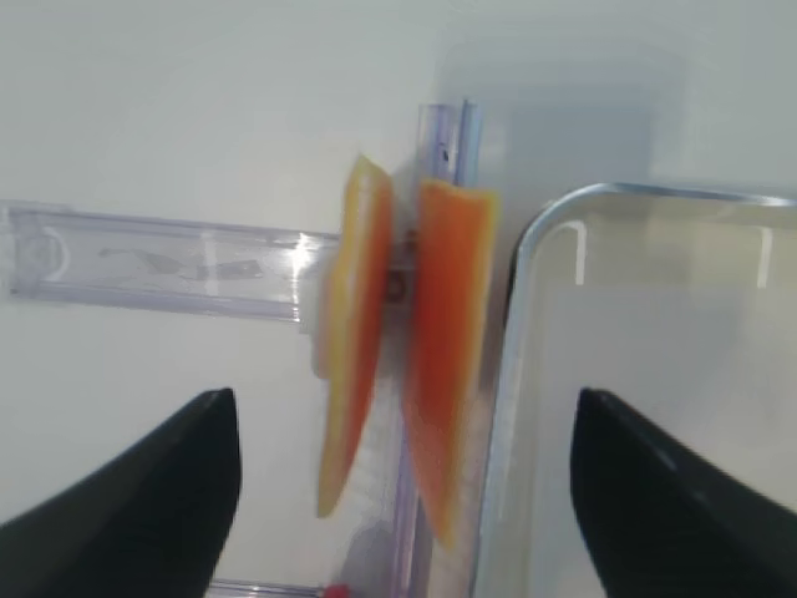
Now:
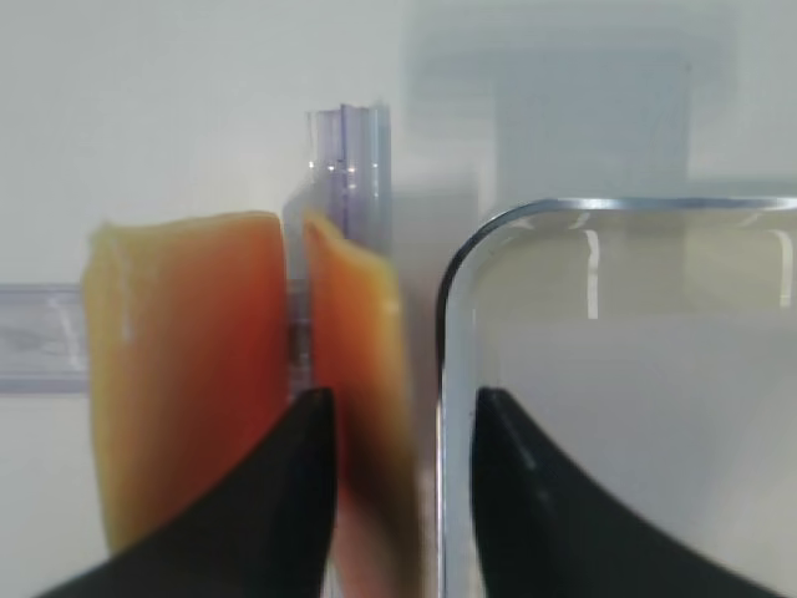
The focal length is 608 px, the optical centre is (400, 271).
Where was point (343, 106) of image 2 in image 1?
[450, 101]
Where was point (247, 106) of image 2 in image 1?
[374, 94]
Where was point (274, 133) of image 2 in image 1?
[393, 117]
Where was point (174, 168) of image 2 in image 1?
[310, 137]
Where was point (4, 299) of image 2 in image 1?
[153, 229]
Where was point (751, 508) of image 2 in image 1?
[735, 451]
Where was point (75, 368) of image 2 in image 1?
[207, 291]
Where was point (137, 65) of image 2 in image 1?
[292, 53]
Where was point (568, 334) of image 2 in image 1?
[605, 298]
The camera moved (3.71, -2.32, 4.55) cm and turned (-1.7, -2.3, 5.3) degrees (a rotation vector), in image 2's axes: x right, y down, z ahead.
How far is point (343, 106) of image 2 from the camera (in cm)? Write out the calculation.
Match in image 1: (450, 101)
Lens distortion: small
With the camera's turn undone = (450, 101) rotated by (1.7, 2.3, -5.3) degrees = (458, 76)
Disparity in x = 458 - 343 = 115 px
Pixels from centre = 458 - 400 = 58 px
Depth = (focal length * move right - pixels from centre * move ahead) / disparity = (608 * 3.71 - 58 * 4.55) / 115 = (2255.68 - 263.9) / 115 = 1991.78 / 115 = 17.3 cm
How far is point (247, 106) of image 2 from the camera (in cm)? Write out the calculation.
Match in image 1: (374, 94)
Lens distortion: small
With the camera's turn undone = (374, 94) rotated by (1.7, 2.3, -5.3) degrees = (381, 77)
Disparity in x = 381 - 247 = 134 px
Pixels from centre = 381 - 400 = -19 px
Depth = (focal length * move right - pixels from centre * move ahead) / disparity = (608 * 3.71 - (-19) * 4.55) / 134 = (2255.68 - (-86.45)) / 134 = 2342.13 / 134 = 17.5 cm
